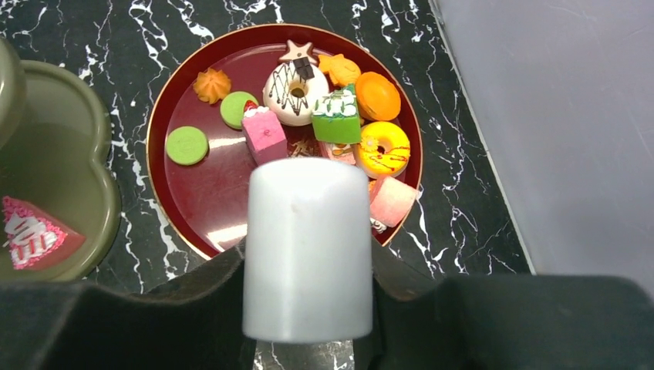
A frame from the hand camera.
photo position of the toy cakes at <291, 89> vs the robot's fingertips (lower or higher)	Higher.
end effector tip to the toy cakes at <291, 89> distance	24.0 centimeters.
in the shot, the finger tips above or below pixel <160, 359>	Above.
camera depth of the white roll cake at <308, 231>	9.5 centimeters.
